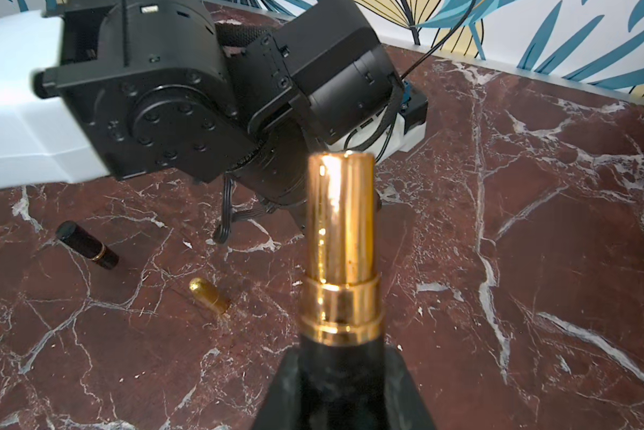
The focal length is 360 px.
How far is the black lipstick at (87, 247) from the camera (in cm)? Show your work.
True size: about 7.9 cm
Edges: (59, 226), (114, 267)
Size in pixels = sqrt((114 - 59)^2 + (267 - 226)^2) = 69 px
Distance = focal length * true size / size in pixels = 360 * 7.9 / 69 = 41.2 cm
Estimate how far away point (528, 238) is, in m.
0.413
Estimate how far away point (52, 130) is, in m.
0.150
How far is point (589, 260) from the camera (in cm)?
39.4
